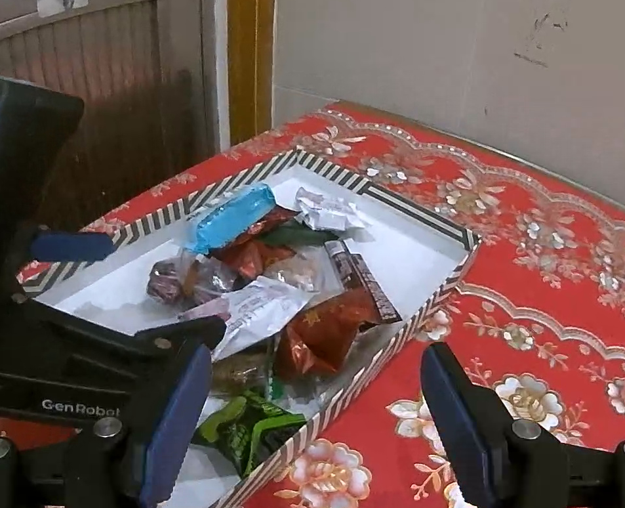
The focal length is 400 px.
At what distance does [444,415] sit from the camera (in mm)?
94

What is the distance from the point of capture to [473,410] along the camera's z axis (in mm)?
83

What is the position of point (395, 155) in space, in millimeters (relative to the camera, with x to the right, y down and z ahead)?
(112, -132, 526)

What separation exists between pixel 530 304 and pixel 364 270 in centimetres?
16.8

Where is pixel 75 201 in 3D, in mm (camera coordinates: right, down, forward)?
(-368, -81, 549)

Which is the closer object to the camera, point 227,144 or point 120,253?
point 120,253

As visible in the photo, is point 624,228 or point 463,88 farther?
point 463,88

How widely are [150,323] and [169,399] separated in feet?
0.714

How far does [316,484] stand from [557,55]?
597mm

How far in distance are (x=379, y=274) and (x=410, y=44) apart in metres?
0.431

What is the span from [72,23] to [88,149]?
195 mm

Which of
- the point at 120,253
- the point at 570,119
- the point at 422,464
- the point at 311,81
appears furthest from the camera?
the point at 311,81

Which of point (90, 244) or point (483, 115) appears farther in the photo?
point (483, 115)

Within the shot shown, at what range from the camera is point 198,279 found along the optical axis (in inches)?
10.93

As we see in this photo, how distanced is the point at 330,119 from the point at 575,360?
48.6 cm

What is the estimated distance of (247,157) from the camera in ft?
1.618

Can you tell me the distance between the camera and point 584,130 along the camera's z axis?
482 millimetres

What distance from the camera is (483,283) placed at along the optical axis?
344mm

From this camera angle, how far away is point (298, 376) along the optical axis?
0.210 meters

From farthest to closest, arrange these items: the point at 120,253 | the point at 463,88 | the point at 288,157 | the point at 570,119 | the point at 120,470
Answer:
the point at 463,88 → the point at 570,119 → the point at 288,157 → the point at 120,253 → the point at 120,470

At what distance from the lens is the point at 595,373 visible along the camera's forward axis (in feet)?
0.874

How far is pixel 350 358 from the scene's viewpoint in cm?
25.3

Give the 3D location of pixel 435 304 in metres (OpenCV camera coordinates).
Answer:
(0.094, 0.039, 0.298)
